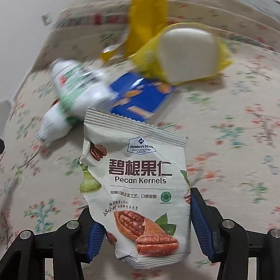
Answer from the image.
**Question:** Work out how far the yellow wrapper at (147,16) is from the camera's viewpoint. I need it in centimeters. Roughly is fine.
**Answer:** 22 cm

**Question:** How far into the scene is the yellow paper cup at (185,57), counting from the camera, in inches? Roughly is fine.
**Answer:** 7 in

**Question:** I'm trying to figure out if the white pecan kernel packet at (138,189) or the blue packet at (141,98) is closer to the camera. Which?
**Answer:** the white pecan kernel packet

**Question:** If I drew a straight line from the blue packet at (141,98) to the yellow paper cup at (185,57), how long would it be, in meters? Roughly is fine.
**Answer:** 0.08 m

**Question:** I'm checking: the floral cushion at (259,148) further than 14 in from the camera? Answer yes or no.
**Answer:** no

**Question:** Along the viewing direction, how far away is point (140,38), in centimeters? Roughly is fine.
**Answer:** 24 cm

